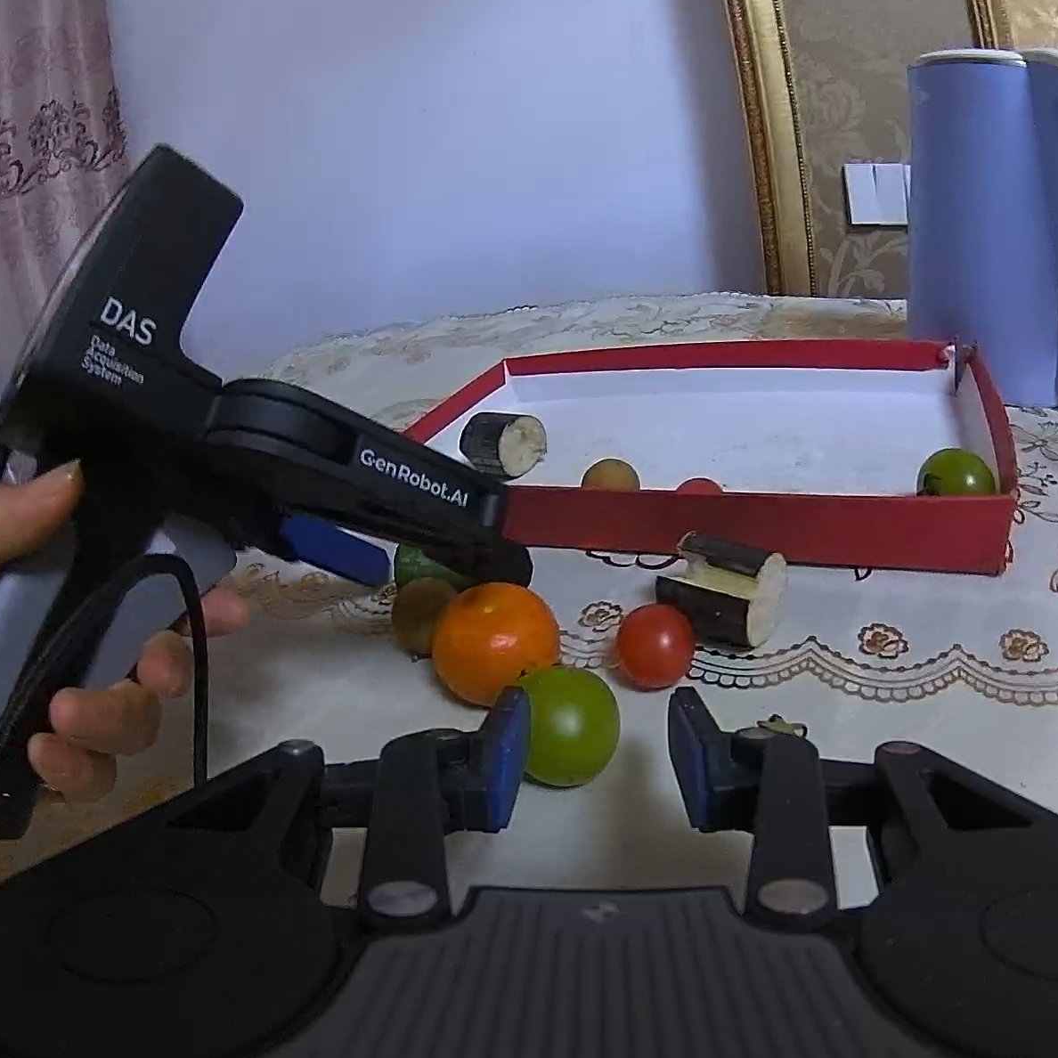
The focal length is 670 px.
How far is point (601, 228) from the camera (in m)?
0.98
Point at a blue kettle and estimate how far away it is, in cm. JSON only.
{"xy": [1008, 218], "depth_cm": 30.9}
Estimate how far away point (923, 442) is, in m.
0.33
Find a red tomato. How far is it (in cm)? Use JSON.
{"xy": [654, 647], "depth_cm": 21.0}
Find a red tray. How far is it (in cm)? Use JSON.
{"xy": [750, 521], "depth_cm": 25.6}
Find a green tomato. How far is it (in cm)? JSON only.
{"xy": [569, 726], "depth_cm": 17.8}
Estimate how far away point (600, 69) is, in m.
0.84
